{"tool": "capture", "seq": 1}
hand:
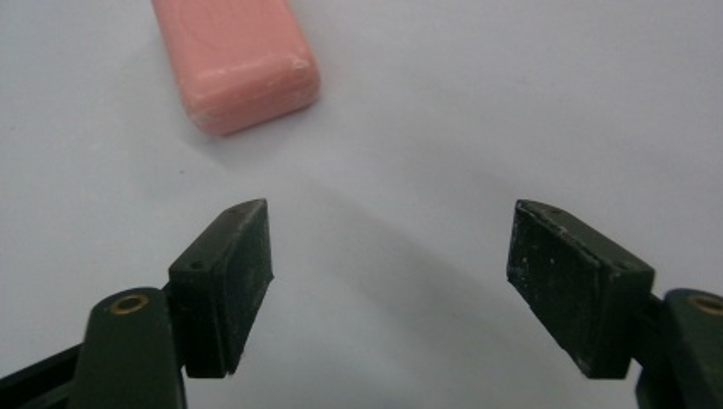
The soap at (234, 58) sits 0.13 m from the camera.
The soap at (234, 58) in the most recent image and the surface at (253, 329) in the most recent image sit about 0.10 m from each other.
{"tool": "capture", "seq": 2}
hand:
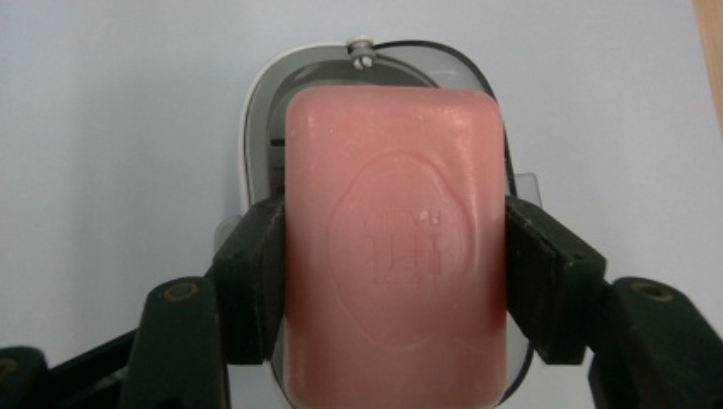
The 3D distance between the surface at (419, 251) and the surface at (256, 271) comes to 0.03 m.
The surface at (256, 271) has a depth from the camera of 0.07 m.
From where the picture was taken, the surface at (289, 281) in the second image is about 0.09 m away.
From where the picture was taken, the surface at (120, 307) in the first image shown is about 0.06 m away.
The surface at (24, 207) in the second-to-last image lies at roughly 0.14 m from the camera.
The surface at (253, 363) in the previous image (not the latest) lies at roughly 0.12 m from the camera.
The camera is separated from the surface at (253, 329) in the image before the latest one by 0.13 m.
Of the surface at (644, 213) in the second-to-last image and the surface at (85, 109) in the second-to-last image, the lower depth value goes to the surface at (644, 213) in the second-to-last image.
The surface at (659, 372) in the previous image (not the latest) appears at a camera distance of 0.06 m.
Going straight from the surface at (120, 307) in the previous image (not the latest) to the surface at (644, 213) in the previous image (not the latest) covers 0.17 m.
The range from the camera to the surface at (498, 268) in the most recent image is 0.08 m.
